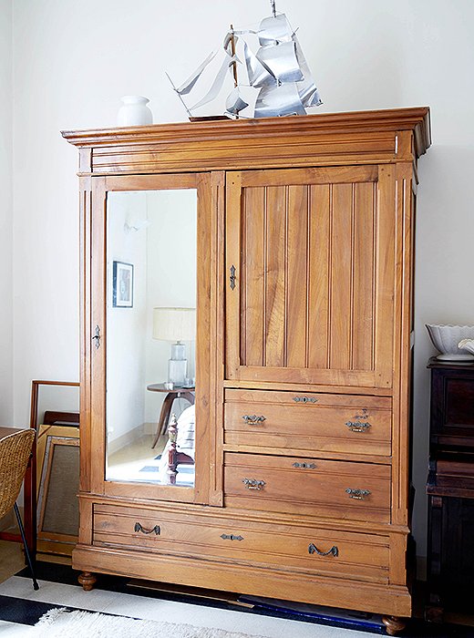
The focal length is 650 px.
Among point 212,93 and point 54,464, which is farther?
point 54,464

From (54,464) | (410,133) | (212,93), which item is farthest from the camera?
(54,464)

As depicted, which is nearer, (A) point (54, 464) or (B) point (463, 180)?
(B) point (463, 180)

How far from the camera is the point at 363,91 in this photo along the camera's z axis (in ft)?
10.1

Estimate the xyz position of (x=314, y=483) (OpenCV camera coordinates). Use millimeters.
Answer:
(312, 659, 2607)

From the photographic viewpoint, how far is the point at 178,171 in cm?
274

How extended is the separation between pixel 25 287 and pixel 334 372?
6.39ft

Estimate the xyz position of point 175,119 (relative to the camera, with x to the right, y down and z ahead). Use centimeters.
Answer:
(-32, -103, 336)

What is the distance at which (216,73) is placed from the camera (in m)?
3.27

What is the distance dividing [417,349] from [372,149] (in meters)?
1.01

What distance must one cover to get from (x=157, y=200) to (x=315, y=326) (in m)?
0.86

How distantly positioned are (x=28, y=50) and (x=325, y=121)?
78.1 inches

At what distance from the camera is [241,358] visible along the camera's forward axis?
8.87ft

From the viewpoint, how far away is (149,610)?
2756mm

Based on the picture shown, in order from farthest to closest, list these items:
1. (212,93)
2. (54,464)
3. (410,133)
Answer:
(54,464) → (212,93) → (410,133)

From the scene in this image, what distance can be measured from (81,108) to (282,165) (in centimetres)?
146

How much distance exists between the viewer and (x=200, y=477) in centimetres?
276

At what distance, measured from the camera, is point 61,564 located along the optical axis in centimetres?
324

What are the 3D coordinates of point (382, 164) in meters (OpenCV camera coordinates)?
(0.56, -0.59, 2.49)

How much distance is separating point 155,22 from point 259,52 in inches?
39.0

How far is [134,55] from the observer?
3416mm

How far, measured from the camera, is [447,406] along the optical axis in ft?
8.69
